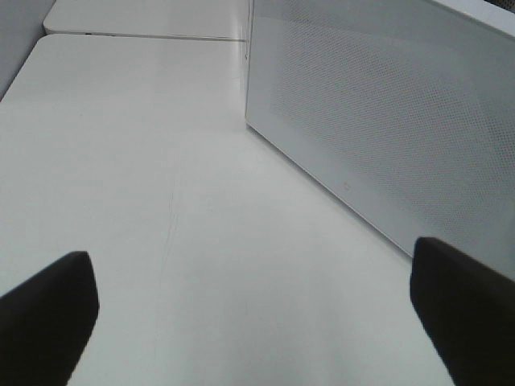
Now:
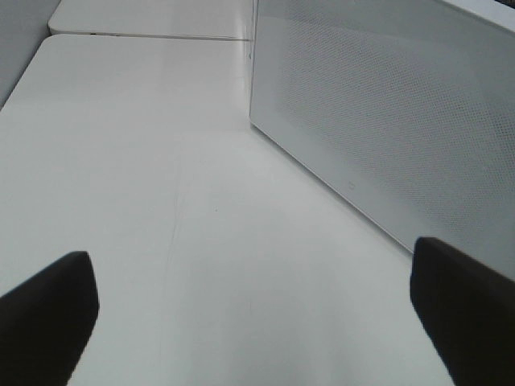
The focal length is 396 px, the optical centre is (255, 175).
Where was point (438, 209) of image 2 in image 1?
[433, 210]
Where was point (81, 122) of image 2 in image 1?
[76, 123]
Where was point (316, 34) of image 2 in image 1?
[311, 35]
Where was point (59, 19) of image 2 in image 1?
[54, 19]
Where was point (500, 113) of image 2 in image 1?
[495, 115]
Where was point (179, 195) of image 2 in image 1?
[174, 196]
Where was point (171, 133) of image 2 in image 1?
[167, 134]
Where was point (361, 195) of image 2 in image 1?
[357, 196]
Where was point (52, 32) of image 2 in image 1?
[47, 32]
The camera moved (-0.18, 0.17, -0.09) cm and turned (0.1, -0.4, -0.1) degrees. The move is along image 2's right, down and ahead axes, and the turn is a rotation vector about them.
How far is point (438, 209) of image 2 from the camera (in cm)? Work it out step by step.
In image 1: (433, 210)
Lens distortion: small
Corrected for the turn = (433, 210) rotated by (-0.1, 0.4, 0.1) degrees = (436, 211)
Disparity in x = 436 - 438 = -2 px, too small to triangulate
Depth ≈ 37.1 cm
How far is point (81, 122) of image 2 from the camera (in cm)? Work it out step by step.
In image 1: (76, 123)
Lens distortion: small
Corrected for the turn = (76, 123) rotated by (-0.1, 0.4, 0.1) degrees = (79, 124)
Disparity in x = 79 - 81 = -2 px, too small to triangulate
Depth ≈ 55.4 cm
